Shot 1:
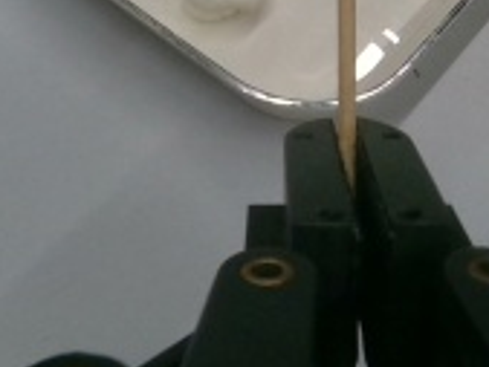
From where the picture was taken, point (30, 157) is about 16 cm away.
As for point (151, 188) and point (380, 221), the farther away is point (151, 188).
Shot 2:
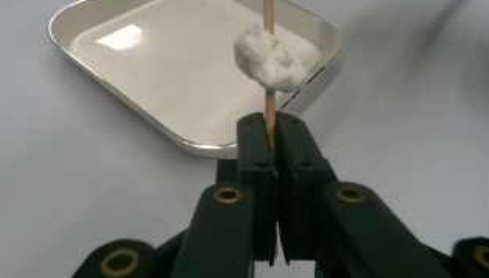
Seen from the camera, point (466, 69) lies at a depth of 27 cm.
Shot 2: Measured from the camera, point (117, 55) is 21 cm away.
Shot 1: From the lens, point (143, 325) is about 14 cm away.
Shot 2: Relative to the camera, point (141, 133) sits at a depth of 18 cm.
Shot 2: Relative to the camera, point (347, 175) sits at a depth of 19 cm.
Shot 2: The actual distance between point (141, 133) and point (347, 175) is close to 11 cm.
